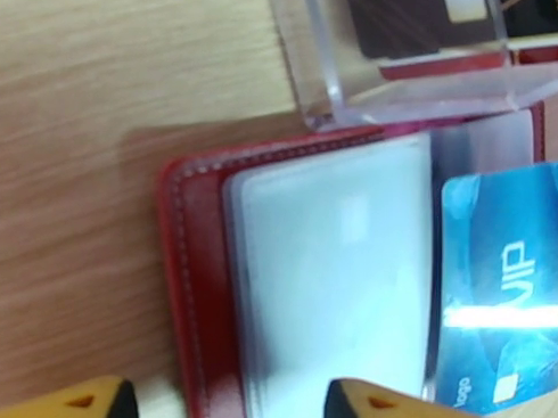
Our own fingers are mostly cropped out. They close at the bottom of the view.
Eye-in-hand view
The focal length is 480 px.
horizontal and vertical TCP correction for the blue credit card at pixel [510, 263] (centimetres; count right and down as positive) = (7.9, -0.6)
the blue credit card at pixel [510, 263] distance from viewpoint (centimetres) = 11.5
